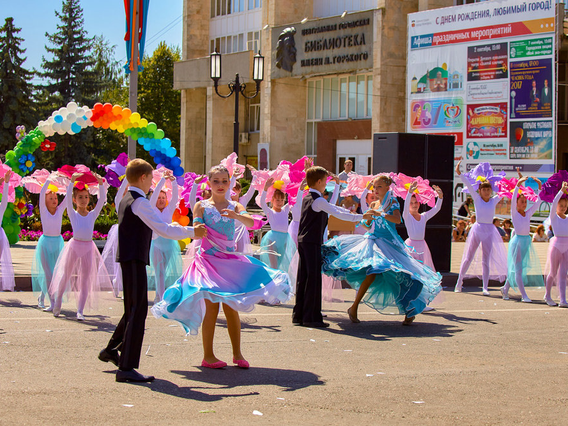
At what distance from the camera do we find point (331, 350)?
7.84 meters

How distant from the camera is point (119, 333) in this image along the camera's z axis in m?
6.62

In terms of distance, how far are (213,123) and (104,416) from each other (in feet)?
148

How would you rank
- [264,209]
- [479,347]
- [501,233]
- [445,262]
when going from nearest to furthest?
[479,347] < [264,209] < [445,262] < [501,233]

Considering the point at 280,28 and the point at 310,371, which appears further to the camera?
the point at 280,28

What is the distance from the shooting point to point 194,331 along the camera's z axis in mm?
6701

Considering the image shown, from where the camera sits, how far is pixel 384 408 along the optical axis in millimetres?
5612

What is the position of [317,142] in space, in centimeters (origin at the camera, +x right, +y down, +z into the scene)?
(201, -416, 4500)

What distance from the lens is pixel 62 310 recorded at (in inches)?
406

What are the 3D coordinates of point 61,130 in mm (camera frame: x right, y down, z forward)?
(-3890, -1442, 13297)

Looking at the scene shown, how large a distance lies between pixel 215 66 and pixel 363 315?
1507 centimetres

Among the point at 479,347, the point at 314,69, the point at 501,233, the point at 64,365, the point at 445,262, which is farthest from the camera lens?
the point at 314,69

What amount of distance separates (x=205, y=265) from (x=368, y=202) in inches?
307

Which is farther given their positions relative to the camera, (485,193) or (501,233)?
(501,233)

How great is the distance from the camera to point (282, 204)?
12164mm

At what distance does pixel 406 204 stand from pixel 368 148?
31252 millimetres

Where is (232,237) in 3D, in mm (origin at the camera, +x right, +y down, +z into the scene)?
(-484, 227, 7107)

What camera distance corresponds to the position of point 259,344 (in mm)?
8118

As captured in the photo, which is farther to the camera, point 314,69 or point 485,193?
point 314,69

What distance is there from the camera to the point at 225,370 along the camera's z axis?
6.82 metres

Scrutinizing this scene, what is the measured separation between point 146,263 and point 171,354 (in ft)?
4.69

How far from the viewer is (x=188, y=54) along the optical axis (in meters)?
52.7

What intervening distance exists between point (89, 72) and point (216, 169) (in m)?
50.4
